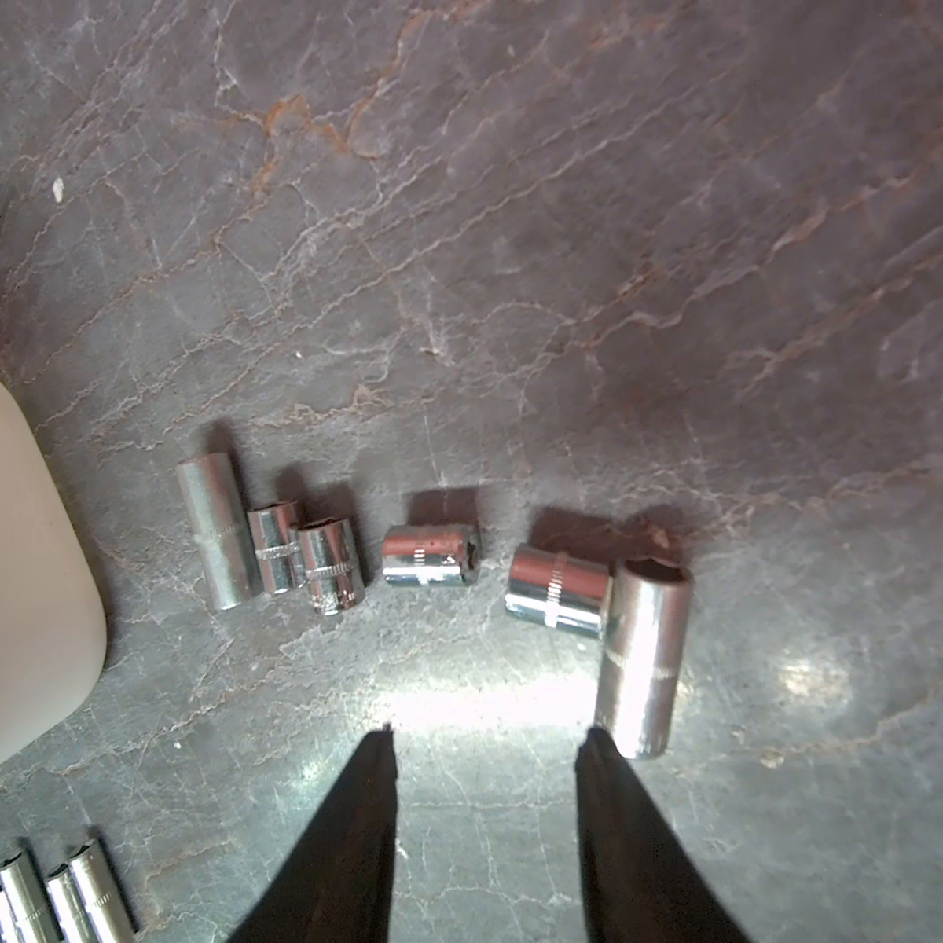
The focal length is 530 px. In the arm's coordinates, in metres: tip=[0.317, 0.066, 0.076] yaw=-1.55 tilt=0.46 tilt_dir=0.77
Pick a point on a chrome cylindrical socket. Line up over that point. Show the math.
Chrome cylindrical socket: at (642, 636)
Going straight down, the gripper lands at: (554, 616)
Offset right in the picture ≈ 0.025 m
Offset up in the picture ≈ 0.004 m
Picture right, in the arm's axes = (cos(yaw), sin(yaw)) = (cos(-1.55), sin(-1.55)) = (0.021, -1.000)
Picture up, in the arm's axes = (-sin(yaw), cos(yaw)) = (1.000, 0.021)
Move = offset right · picture right + offset up · picture up = 0.025 · (0.021, -1.000) + 0.004 · (1.000, 0.021) = (0.005, -0.025) m
New position = tip + move = (0.317, 0.066) + (0.005, -0.025) = (0.322, 0.041) m
Distance to move = √(0.005² + (-0.025)²) = 0.025 m
Lined up already (within 0.02 m)? 0.025 ≥ 0.02, so no
